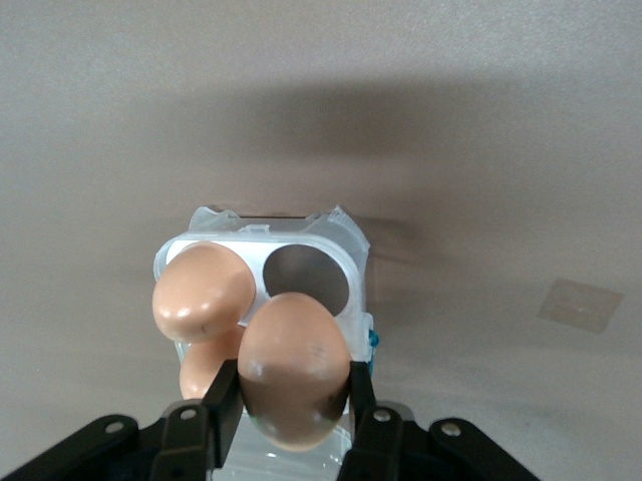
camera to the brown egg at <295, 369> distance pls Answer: 0.133 metres.
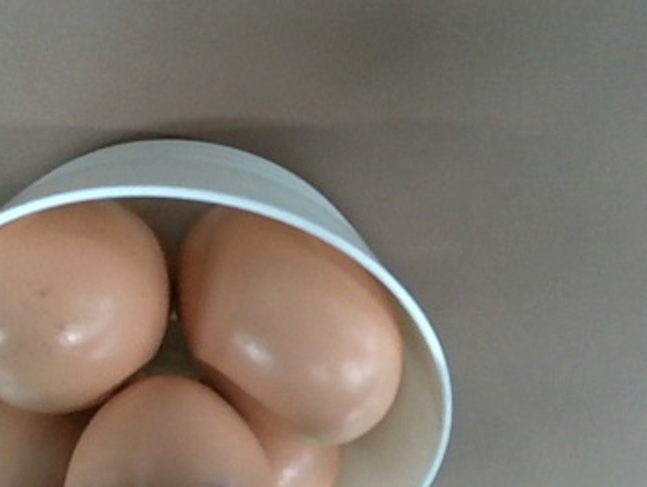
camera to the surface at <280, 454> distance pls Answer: 0.162 metres.
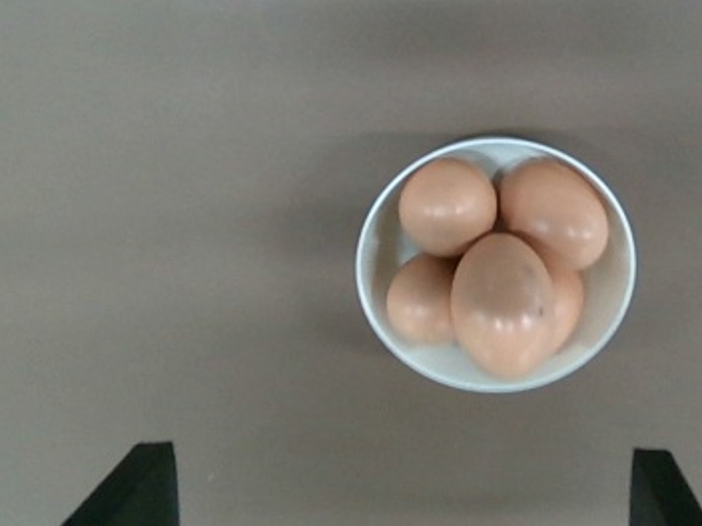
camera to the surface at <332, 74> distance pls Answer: 0.349 metres.
